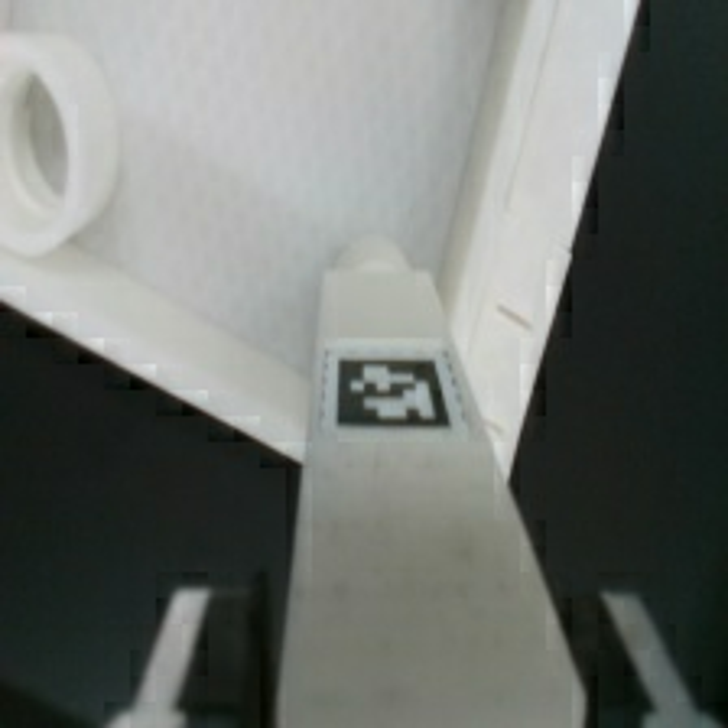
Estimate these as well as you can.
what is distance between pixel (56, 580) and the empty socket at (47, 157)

Somewhere around 9.0 cm.

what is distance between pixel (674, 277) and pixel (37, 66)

Somewhere around 20.7 cm.

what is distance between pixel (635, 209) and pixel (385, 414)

Somewhere around 12.8 cm.

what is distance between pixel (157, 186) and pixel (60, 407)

Somewhere around 5.9 cm.

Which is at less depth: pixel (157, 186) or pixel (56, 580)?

pixel (157, 186)

